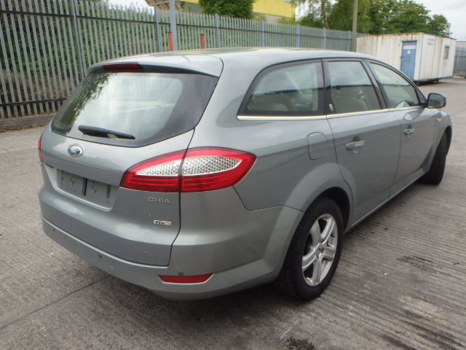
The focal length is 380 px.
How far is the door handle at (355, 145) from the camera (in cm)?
236.2
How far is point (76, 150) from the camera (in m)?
1.938
